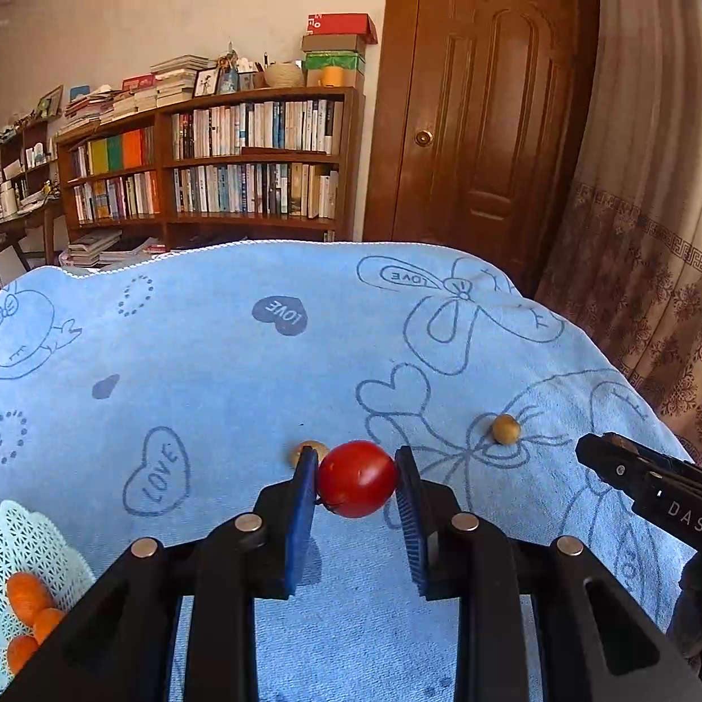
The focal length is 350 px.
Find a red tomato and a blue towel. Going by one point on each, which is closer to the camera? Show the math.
Red tomato: at (355, 480), depth ≈ 10.5 cm
Blue towel: at (226, 355), depth ≈ 33.5 cm
Depths: 10.5 < 33.5
Closer to the camera: red tomato
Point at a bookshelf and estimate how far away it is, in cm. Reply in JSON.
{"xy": [176, 225], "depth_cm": 135.9}
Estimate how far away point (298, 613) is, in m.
0.172
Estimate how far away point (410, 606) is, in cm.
18.1
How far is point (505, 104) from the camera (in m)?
0.971
